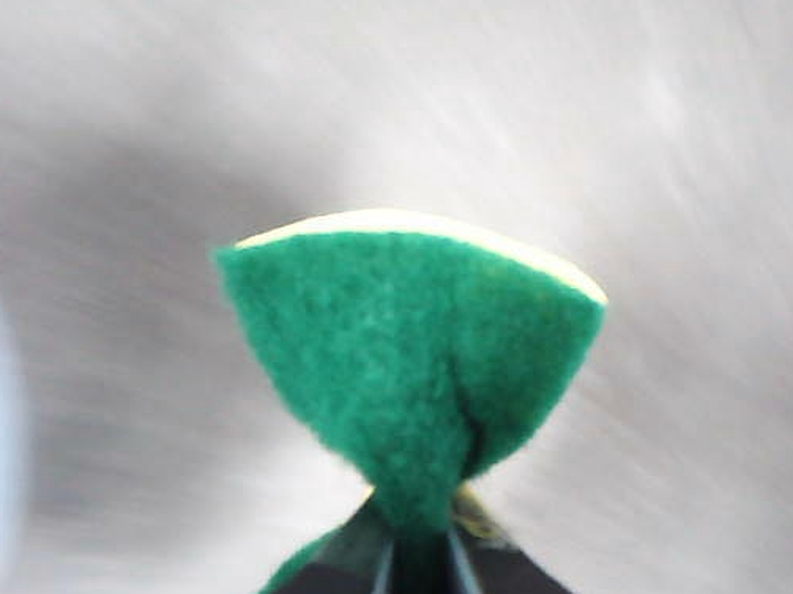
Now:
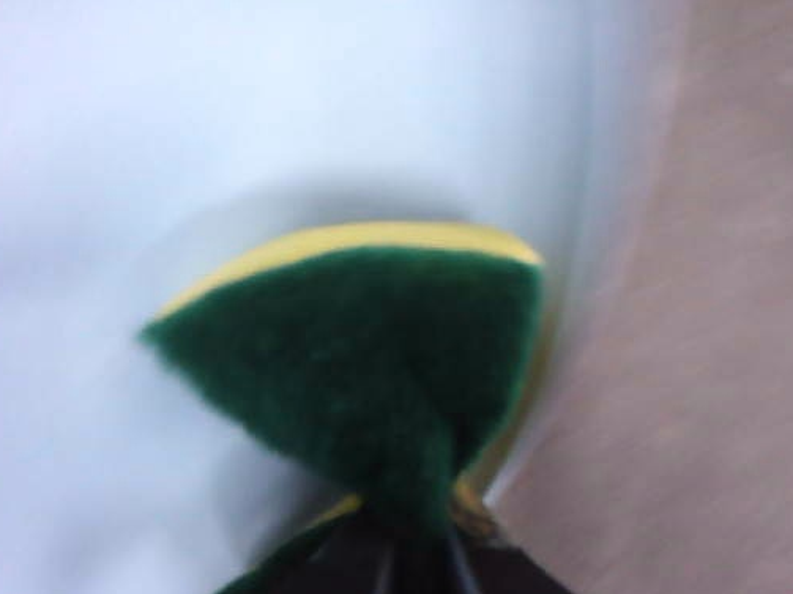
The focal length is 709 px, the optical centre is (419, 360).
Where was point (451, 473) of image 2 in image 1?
on the gripper
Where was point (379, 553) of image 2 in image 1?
on the gripper
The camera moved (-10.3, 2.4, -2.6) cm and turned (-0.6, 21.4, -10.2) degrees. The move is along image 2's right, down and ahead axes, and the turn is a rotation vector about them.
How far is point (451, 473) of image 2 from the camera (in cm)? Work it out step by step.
Match in image 1: it moves with the camera, so can't triangulate
Depth by eye ~ 12.5 cm
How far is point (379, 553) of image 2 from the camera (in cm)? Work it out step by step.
Match in image 1: it moves with the camera, so can't triangulate
Depth by eye ~ 9.9 cm
